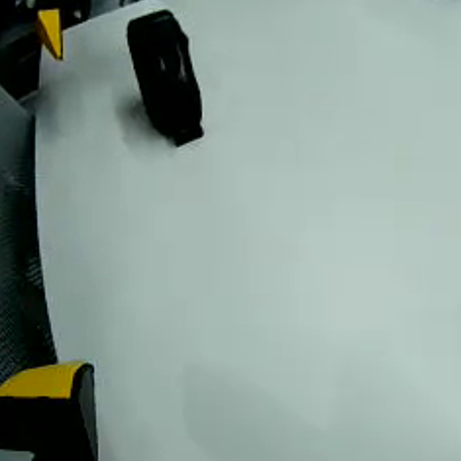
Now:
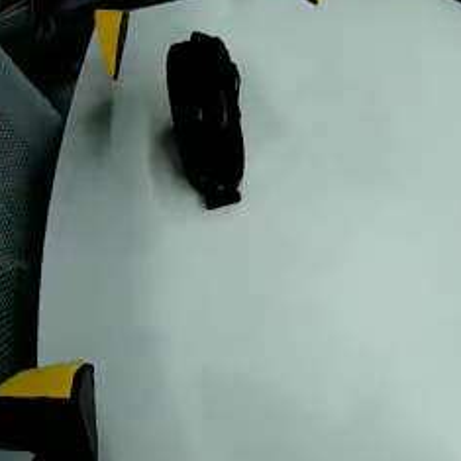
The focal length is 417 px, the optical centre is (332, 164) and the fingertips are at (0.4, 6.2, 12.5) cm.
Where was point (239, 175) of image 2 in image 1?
[199, 120]
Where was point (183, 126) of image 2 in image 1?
[147, 82]
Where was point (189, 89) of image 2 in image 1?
[149, 48]
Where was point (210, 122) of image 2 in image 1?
[171, 75]
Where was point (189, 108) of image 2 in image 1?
[152, 61]
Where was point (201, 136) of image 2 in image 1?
[163, 89]
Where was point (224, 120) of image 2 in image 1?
[182, 75]
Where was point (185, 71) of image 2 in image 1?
[144, 37]
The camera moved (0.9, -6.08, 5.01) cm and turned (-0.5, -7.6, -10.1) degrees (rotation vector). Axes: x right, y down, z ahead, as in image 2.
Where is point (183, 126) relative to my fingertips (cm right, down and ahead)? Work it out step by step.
Match in image 1: (147, 82)
Lens distortion: too large to triangulate
Estimated depth ≈ 26.4 cm
Right of the camera ≈ -9.9 cm
Down from the camera ≈ -2.5 cm
Offset = (right, down, depth) - fingertips = (-9.9, -2.5, 26.4) - (0.4, 6.2, 12.5) = (-10.3, -8.7, 13.9) cm
Between the fingers? no
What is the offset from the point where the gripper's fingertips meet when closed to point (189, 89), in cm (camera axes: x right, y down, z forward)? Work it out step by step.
Match in image 1: (149, 48)
Lens distortion: too large to triangulate
Estimated depth ≈ 26.1 cm
Right of the camera ≈ -9.4 cm
Down from the camera ≈ -5.0 cm
Offset = (right, down, depth) - fingertips = (-9.4, -5.0, 26.1) - (0.4, 6.2, 12.5) = (-9.8, -11.2, 13.6) cm
Between the fingers? no
